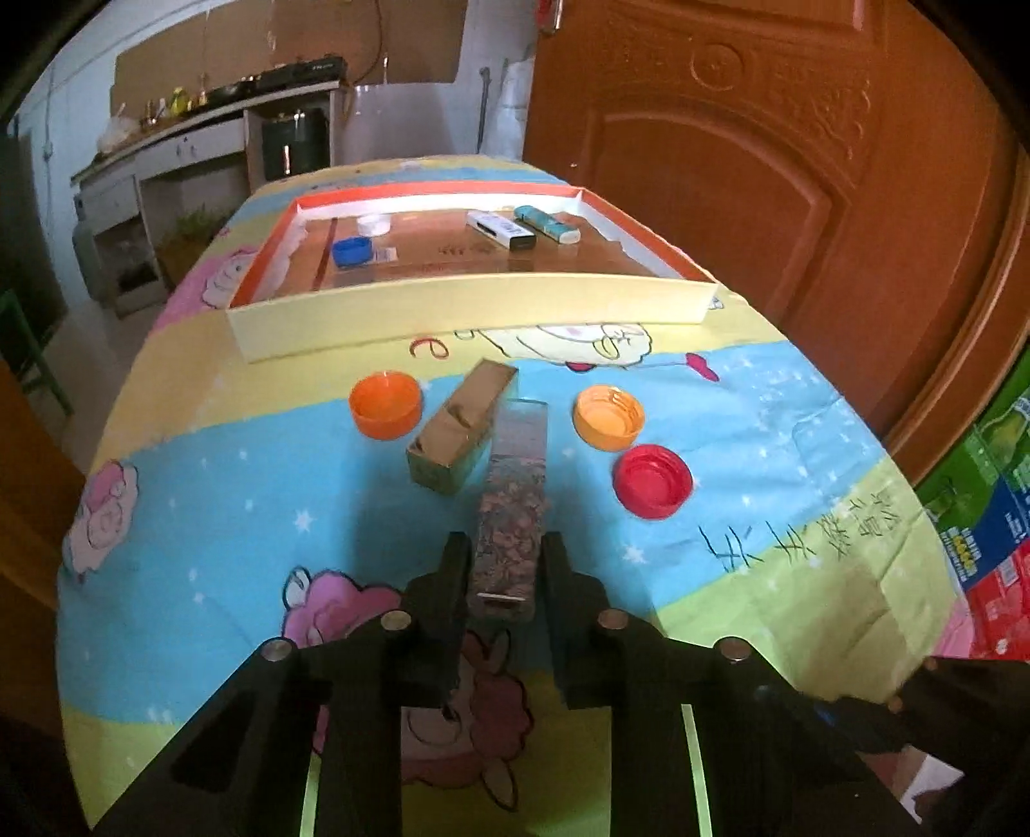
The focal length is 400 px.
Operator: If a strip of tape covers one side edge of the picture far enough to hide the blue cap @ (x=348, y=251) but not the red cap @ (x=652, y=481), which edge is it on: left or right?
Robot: Left
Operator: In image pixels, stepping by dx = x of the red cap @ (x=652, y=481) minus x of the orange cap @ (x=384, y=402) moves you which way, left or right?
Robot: Right
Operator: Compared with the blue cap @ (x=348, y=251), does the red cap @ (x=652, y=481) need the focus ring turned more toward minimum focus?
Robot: Yes
